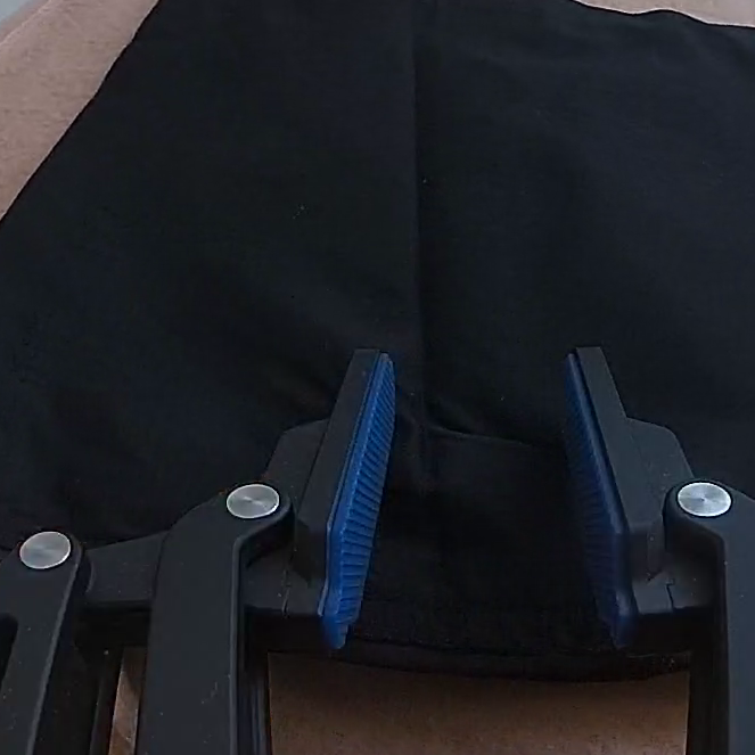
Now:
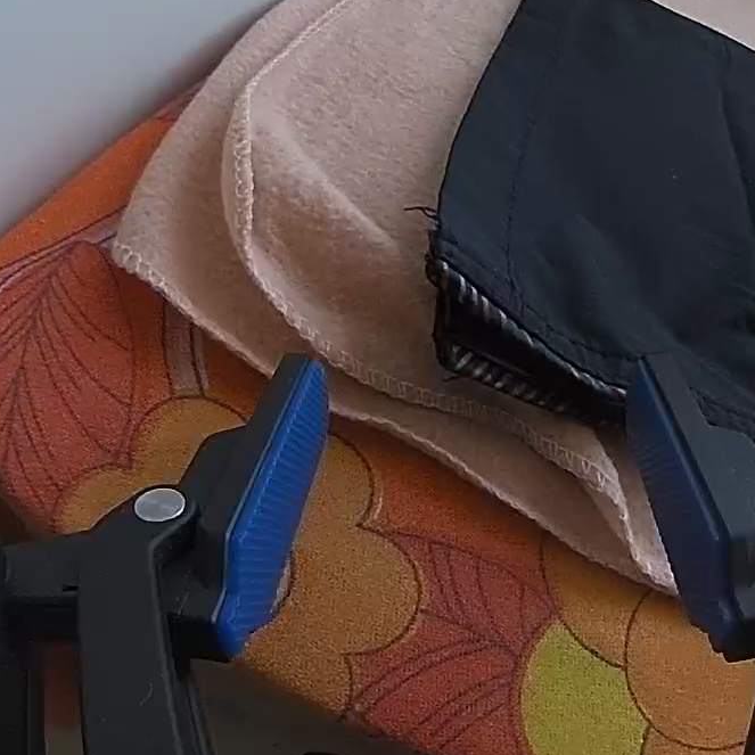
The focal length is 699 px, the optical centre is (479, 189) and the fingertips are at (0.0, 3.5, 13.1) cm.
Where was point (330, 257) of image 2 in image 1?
out of view
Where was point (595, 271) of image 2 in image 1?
[133, 407]
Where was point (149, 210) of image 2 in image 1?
out of view
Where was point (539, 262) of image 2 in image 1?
[41, 418]
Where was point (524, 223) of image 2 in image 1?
[40, 363]
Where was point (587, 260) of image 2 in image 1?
[126, 392]
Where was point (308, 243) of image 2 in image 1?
out of view
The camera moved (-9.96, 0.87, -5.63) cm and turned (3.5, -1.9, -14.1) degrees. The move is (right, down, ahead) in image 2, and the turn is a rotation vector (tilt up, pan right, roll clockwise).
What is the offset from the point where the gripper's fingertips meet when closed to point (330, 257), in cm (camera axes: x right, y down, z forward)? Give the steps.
Same point in image 1: out of view, so can't triangulate
Depth by eye ≈ 14.7 cm
Right of the camera = (x − centre x) × depth / focal length = (330 − 479) × 14.7 / 699 = -3.1 cm
Down from the camera = (y − centre y) × depth / focal length = (257 − 189) × 14.7 / 699 = 1.4 cm
From the fingertips = (right, down, depth) − fingertips = (-3.1, 1.4, 14.7) − (0.0, 3.5, 13.1) = (-3.1, -2.1, 1.6) cm
Would the fingertips close on that exact spot? no
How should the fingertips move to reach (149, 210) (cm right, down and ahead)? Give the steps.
Same point in image 1: out of view, so can't triangulate
Depth by eye ≈ 14.2 cm
Right of the camera ≈ -7.3 cm
Down from the camera ≈ 0.5 cm
From the fingertips = (right, down, depth) − fingertips = (-7.3, 0.5, 14.2) − (0.0, 3.5, 13.1) = (-7.3, -3.0, 1.1) cm
Would the fingertips close on that exact spot? no
